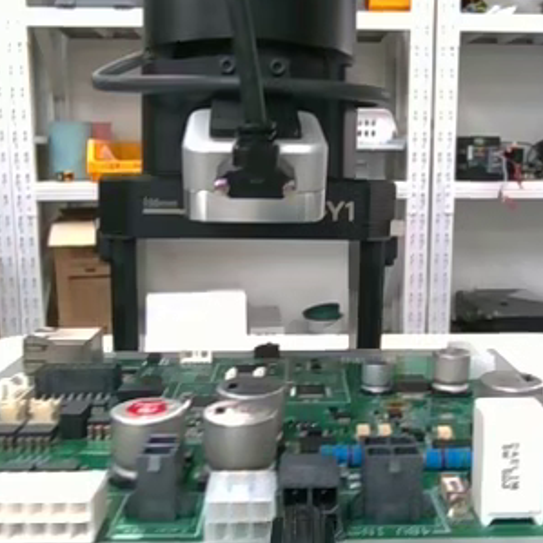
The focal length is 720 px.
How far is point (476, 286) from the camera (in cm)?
292.3
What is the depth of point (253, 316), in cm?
284.7
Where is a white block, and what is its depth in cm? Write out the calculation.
Pixel: (511, 447)
Edge pixels: (511, 398), (511, 518)
Apparent size = 518 - 398 = 120 px
Actual size: about 2.8 cm
Depth = focal length * actual size / apparent size = 720 * 2.8 / 120 = 16.8 cm
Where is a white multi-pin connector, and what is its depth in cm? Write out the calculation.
Pixel: (229, 503)
Edge pixels: (204, 506), (275, 506)
Apparent size = 275 - 204 = 71 px
Actual size: about 1.5 cm
Depth = focal length * actual size / apparent size = 720 * 1.5 / 71 = 15.2 cm
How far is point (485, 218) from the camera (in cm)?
287.4
